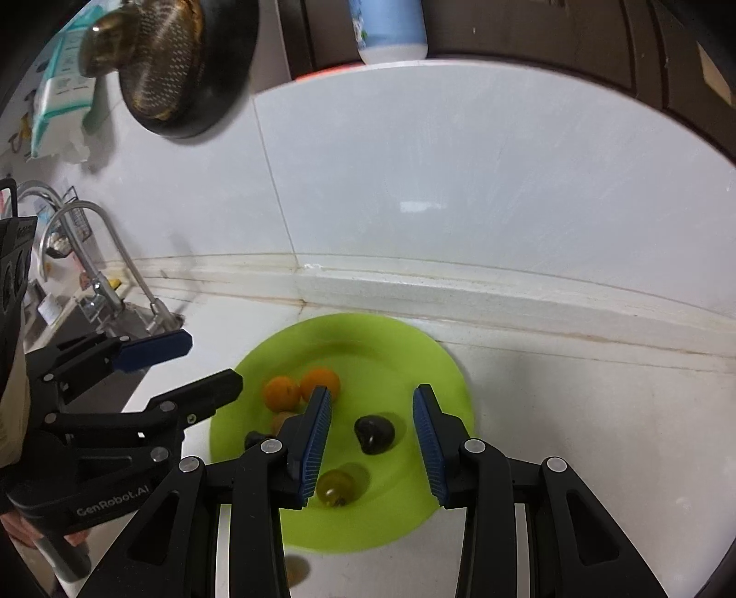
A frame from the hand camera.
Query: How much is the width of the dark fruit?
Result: 2.7 centimetres
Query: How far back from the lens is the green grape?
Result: 15.8 centimetres
